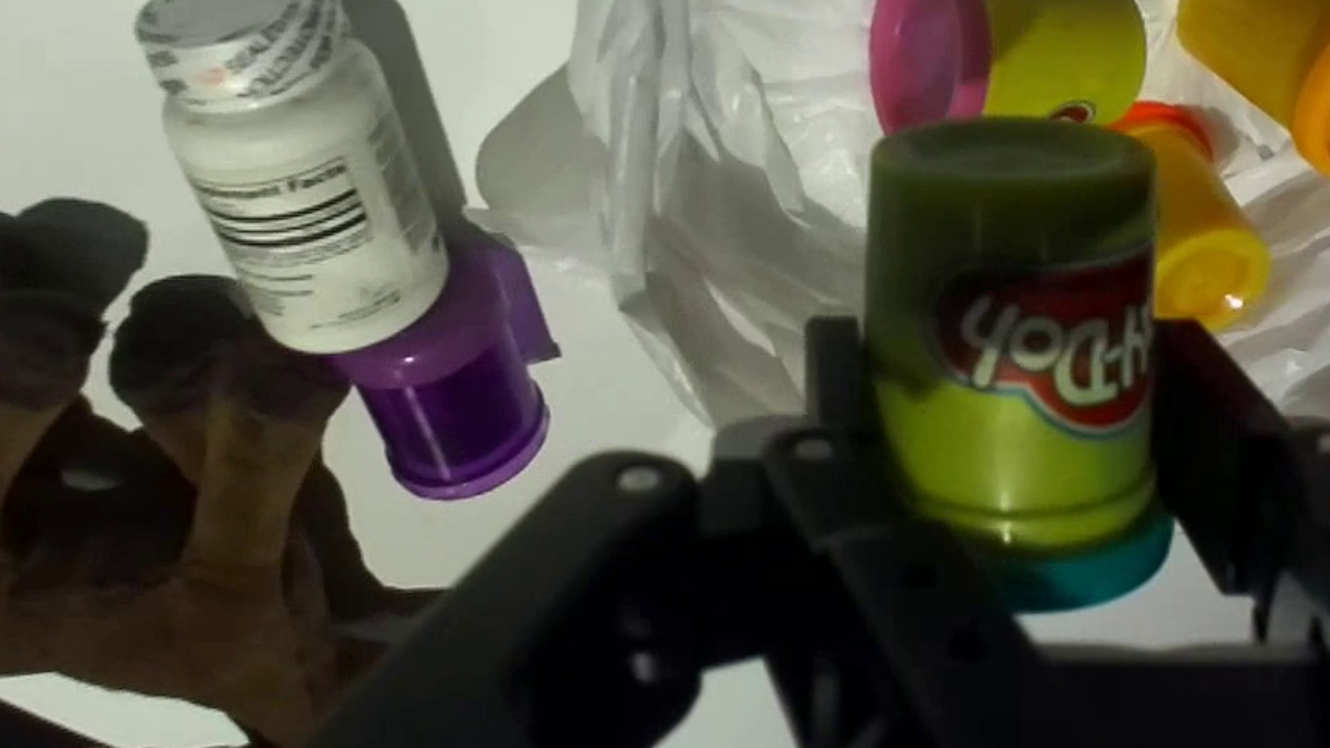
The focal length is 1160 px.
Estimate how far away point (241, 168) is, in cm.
24.2
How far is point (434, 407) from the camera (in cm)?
29.4
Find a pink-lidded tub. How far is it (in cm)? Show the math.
Position in the image: (1014, 43)
Edge pixels: (869, 42), (1144, 32)
Apparent size = sqrt((1144 - 869)^2 + (42 - 32)^2) = 275 px
Physical size: about 6.8 cm
Depth = focal length * physical size / apparent size = 1160 * 6.8 / 275 = 28.7 cm
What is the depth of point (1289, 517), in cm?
11.4
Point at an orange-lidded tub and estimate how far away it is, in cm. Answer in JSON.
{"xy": [1308, 43], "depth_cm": 26.7}
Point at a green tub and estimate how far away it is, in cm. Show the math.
Position in the image: (1030, 415)
Edge pixels: (869, 370), (1153, 359)
Apparent size = sqrt((1153 - 869)^2 + (370 - 359)^2) = 284 px
Physical size: about 3.5 cm
Depth = focal length * physical size / apparent size = 1160 * 3.5 / 284 = 14.3 cm
